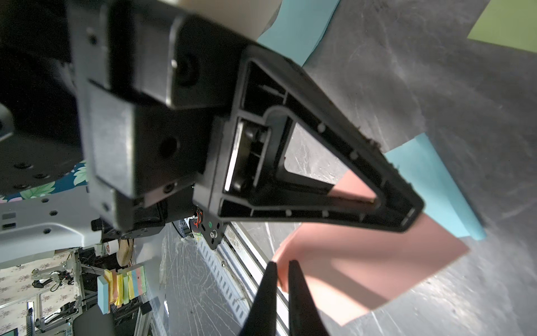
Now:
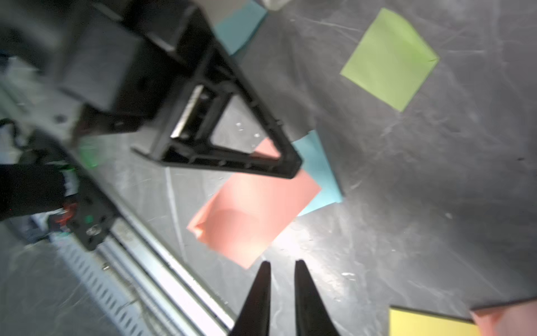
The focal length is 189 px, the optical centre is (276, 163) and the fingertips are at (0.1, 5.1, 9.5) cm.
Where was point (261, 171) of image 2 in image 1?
[349, 220]
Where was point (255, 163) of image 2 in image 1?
[336, 211]
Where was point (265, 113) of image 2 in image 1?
[343, 135]
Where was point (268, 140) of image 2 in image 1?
[354, 175]
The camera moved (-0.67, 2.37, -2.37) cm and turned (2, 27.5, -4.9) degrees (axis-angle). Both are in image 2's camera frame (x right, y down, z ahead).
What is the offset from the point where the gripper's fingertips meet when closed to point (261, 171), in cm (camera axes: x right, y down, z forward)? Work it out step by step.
Match in image 1: (349, 220)
Lens distortion: small
With the camera's turn undone = (349, 220) rotated by (-2, -27.5, 4.9) degrees = (250, 226)
Parallax in y = 226 − 171 = 55 px
Pixels from centre = 226 − 163 = 63 px
Depth = (focal length × move down − pixels from centre × move ahead) ÷ parallax = (189 × 2.37 − 63 × (-2.37)) ÷ 55 = (447.93 − (-149.31)) ÷ 55 = 597.24 ÷ 55 = 10.9 cm
Right of the camera = (x − centre x) × depth ÷ focal length = (261 − 276) × 10.9 ÷ 189 = -0.9 cm
Down from the camera = (y − centre y) × depth ÷ focal length = (171 − 163) × 10.9 ÷ 189 = 0.5 cm
From the fingertips = (right, down, depth) − fingertips = (-0.9, 0.5, 10.9) − (0.1, 5.1, 9.5) = (-1.0, -4.6, 1.4) cm
Between the fingers? no
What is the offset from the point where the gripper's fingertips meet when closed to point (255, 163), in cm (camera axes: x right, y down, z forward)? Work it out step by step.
Match in image 1: (336, 211)
Lens distortion: small
With the camera's turn undone = (336, 211) rotated by (-2, -27.5, 4.9) degrees = (239, 218)
Parallax in y = 218 − 163 = 55 px
Pixels from centre = 218 − 163 = 55 px
Depth = (focal length × move down − pixels from centre × move ahead) ÷ parallax = (189 × 2.37 − 55 × (-2.37)) ÷ 55 = (447.93 − (-130.35)) ÷ 55 = 578.28 ÷ 55 = 10.5 cm
Right of the camera = (x − centre x) × depth ÷ focal length = (255 − 276) × 10.5 ÷ 189 = -1.2 cm
Down from the camera = (y − centre y) × depth ÷ focal length = (163 − 163) × 10.5 ÷ 189 = 0.0 cm
From the fingertips = (right, down, depth) − fingertips = (-1.2, 0.0, 10.5) − (0.1, 5.1, 9.5) = (-1.3, -5.1, 1.0) cm
Between the fingers? no
